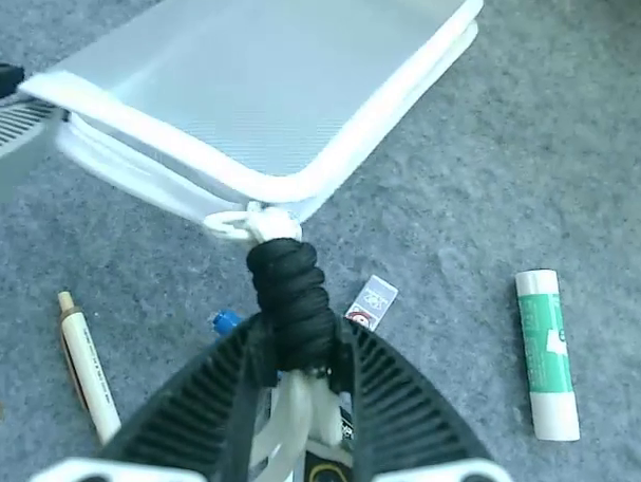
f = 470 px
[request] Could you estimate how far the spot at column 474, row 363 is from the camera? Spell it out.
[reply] twenty-four centimetres
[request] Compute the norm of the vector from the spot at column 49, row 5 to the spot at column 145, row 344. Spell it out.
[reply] twenty-one centimetres
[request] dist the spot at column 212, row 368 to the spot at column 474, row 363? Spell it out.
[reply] eighteen centimetres
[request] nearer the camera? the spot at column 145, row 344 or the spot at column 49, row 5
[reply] the spot at column 145, row 344
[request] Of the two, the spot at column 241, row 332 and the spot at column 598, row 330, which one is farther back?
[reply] the spot at column 598, row 330
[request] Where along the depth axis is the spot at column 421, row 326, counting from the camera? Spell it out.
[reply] twenty-five centimetres
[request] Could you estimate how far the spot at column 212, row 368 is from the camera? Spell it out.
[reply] ten centimetres
